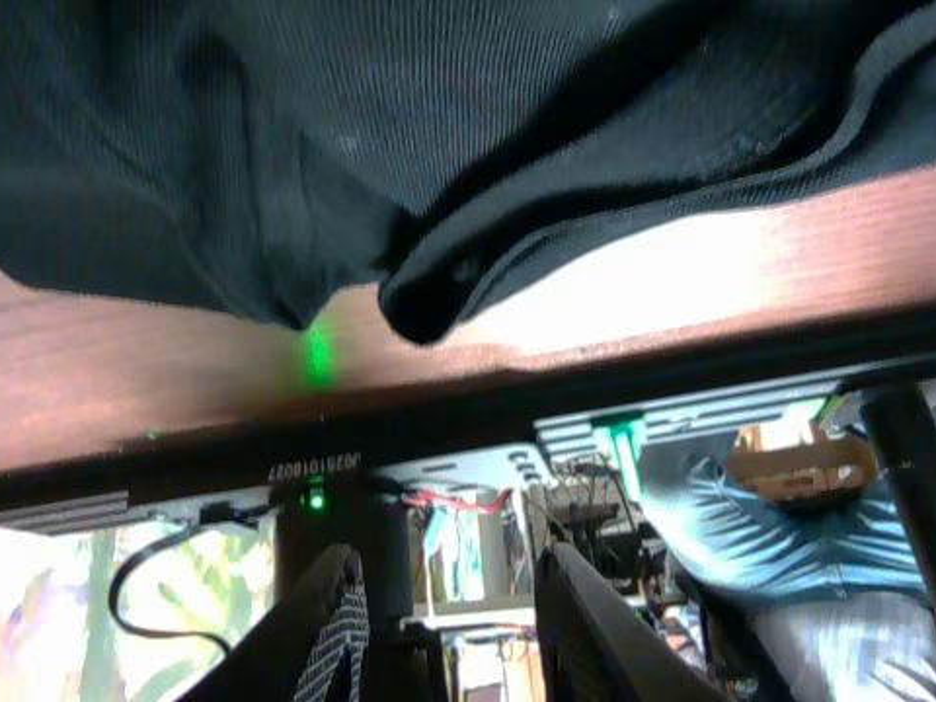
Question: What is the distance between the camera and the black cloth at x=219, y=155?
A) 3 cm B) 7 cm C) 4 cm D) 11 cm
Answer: D) 11 cm

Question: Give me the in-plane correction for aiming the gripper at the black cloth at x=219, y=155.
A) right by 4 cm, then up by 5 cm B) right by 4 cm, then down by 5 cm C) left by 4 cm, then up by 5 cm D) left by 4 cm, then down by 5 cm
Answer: C) left by 4 cm, then up by 5 cm

